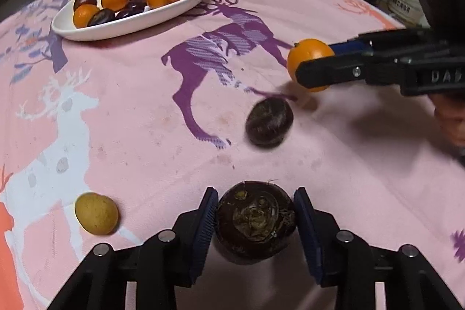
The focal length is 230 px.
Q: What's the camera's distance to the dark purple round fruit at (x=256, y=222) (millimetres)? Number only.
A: 100
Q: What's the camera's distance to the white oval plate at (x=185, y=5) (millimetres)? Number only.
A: 219
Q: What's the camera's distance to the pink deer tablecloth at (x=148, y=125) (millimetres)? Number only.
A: 155
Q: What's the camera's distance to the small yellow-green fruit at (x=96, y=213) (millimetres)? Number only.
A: 95
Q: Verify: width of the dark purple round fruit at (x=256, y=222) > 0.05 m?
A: no
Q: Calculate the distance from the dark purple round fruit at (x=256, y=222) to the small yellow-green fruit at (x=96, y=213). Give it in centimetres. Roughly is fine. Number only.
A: 9
